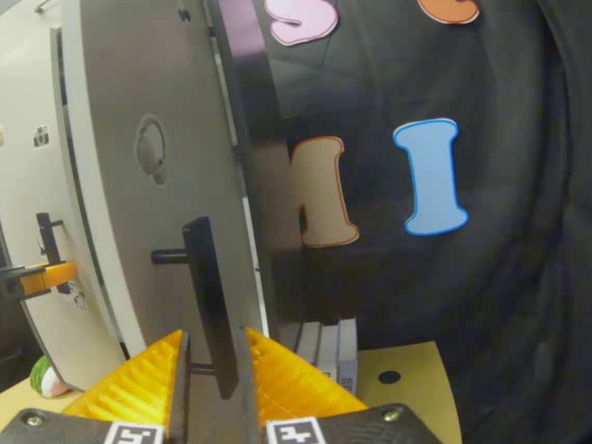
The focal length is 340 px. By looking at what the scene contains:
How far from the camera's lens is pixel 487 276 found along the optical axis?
71.6 centimetres

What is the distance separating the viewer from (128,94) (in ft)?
0.529

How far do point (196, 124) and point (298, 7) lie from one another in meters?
0.626

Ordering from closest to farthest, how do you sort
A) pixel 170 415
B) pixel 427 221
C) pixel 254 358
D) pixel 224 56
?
pixel 170 415
pixel 254 358
pixel 224 56
pixel 427 221

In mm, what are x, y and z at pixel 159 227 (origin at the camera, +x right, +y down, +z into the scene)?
(-81, 5, 188)

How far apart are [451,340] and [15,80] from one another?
1136 mm

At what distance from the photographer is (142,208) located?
16.9 centimetres

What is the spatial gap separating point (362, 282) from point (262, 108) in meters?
0.532

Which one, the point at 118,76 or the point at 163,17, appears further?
the point at 163,17

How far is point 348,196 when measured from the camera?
2.420 ft

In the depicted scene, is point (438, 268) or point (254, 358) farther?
point (438, 268)

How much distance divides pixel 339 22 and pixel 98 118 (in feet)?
2.337

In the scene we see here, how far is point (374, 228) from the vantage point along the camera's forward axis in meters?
0.743

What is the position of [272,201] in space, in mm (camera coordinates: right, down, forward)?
(-30, -29, 424)

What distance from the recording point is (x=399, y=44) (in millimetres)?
617

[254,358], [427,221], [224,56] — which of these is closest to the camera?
[254,358]

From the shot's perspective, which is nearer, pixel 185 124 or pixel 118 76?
pixel 118 76

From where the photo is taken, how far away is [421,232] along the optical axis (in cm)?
71.1

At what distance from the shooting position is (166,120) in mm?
208

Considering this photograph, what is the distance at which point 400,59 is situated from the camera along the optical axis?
2.058 feet

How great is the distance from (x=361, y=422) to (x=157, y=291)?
0.142 m

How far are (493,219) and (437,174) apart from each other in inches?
7.48

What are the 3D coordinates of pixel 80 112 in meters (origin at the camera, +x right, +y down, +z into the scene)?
(-0.100, -0.059, 0.126)
